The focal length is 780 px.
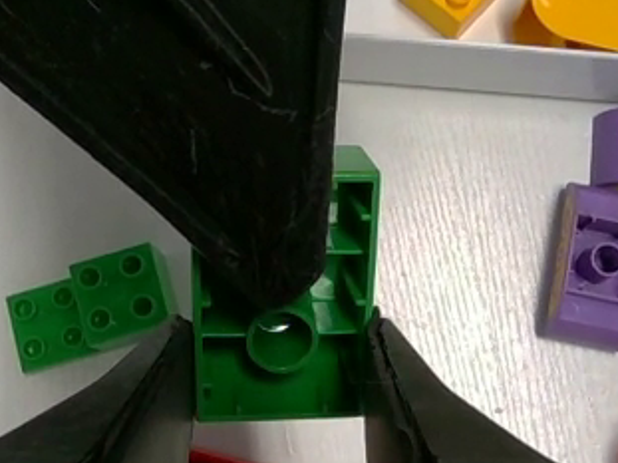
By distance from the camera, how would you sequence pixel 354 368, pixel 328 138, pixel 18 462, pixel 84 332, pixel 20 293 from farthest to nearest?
pixel 20 293 → pixel 84 332 → pixel 354 368 → pixel 328 138 → pixel 18 462

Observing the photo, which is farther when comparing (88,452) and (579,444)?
(579,444)

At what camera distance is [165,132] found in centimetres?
11.4

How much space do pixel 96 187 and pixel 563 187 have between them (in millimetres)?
193

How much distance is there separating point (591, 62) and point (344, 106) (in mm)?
99

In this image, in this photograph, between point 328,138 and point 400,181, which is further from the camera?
point 400,181

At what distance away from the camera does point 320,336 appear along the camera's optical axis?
0.14 m

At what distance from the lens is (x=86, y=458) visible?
81 millimetres

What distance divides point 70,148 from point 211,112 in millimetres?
231

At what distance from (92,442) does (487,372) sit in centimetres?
24.1

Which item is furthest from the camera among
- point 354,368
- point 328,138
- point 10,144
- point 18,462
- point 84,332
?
point 10,144

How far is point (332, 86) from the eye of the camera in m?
0.12

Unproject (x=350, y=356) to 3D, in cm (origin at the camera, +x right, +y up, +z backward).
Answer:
(0.8, -2.3, -14.5)

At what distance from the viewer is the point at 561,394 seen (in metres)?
0.30

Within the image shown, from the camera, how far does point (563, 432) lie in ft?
0.98

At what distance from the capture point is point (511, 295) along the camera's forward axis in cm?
31.2

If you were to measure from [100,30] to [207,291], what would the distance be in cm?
5.1

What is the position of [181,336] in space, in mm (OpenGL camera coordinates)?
(-22, -18, -133)

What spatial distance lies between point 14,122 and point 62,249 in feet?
0.20

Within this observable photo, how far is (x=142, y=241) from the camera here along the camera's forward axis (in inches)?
12.55

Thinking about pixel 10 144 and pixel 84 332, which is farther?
pixel 10 144

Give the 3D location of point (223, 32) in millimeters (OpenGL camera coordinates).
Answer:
(-12, 28, -109)

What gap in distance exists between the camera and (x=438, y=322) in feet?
1.02
